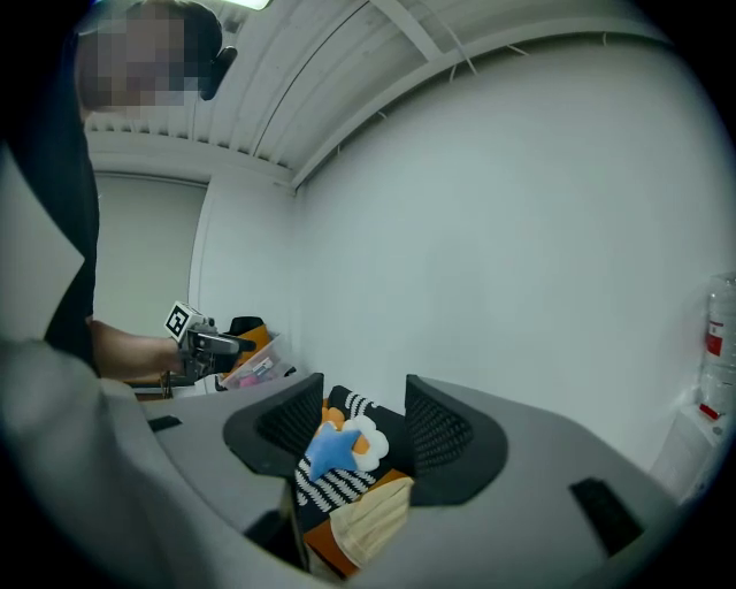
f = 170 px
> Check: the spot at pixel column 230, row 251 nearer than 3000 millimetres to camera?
yes
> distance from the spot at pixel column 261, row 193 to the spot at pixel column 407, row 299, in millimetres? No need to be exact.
approximately 1926 millimetres
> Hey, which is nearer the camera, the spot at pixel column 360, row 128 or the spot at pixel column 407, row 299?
the spot at pixel column 407, row 299
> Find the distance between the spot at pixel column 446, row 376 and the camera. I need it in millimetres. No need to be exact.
approximately 675 millimetres
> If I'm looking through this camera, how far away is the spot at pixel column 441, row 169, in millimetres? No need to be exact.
approximately 759 millimetres
